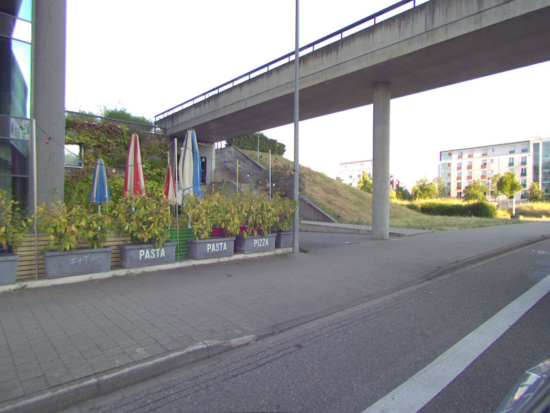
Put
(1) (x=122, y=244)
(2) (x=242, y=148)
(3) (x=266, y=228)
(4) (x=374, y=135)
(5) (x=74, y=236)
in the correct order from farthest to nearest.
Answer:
(2) (x=242, y=148), (4) (x=374, y=135), (3) (x=266, y=228), (1) (x=122, y=244), (5) (x=74, y=236)

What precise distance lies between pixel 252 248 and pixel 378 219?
6.10 meters

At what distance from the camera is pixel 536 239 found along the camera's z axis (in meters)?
13.1

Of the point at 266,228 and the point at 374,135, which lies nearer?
the point at 266,228

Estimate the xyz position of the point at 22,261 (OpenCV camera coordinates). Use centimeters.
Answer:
(-418, 88, 551)

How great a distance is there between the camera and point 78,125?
58.4 ft

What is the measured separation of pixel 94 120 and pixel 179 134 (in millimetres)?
5750

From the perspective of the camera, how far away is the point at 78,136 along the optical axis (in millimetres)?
17766

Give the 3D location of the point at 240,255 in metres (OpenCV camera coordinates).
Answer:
(-0.81, 1.12, 8.07)

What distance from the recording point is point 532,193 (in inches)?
2878

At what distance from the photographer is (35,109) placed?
7135 millimetres

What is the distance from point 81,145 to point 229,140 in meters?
12.0

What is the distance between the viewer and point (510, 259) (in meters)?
9.01

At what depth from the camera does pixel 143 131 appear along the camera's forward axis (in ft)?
65.3

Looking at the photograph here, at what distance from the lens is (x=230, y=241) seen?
7.74 m

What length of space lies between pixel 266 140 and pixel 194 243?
2376 centimetres

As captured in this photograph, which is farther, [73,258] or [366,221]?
[366,221]

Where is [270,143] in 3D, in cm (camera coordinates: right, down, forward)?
(-39, -539, 3043)

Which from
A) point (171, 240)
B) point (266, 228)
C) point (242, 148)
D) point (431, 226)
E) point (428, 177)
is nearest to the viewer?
point (171, 240)

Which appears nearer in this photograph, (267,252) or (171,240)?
(171,240)

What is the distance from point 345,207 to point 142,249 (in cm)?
1864

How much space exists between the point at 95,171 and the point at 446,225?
17.5 meters

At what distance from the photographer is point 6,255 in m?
5.27
